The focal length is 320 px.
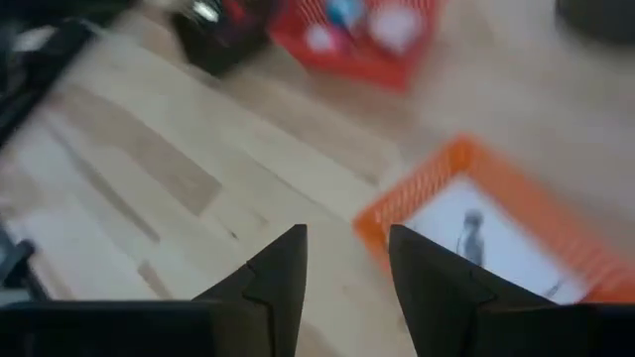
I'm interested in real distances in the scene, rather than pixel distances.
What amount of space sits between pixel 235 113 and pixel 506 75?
0.942ft

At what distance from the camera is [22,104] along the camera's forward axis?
51.4 cm

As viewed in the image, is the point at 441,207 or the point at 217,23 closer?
the point at 441,207

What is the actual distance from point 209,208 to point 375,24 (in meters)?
0.26

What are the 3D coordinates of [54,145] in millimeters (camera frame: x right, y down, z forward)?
(-395, -52, 475)

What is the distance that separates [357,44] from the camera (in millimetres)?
352

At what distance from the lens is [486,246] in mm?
257

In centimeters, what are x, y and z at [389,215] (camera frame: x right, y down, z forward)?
(6.1, 3.1, 27.8)

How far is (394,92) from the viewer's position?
327 millimetres

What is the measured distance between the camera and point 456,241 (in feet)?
0.87

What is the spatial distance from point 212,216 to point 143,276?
10.4 cm

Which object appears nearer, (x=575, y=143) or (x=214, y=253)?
(x=575, y=143)

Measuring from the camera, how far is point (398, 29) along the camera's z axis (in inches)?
12.42

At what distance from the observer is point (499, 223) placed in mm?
261

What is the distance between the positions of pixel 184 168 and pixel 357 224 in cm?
22.4

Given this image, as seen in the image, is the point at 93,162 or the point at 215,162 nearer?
the point at 215,162

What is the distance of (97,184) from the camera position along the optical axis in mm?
420
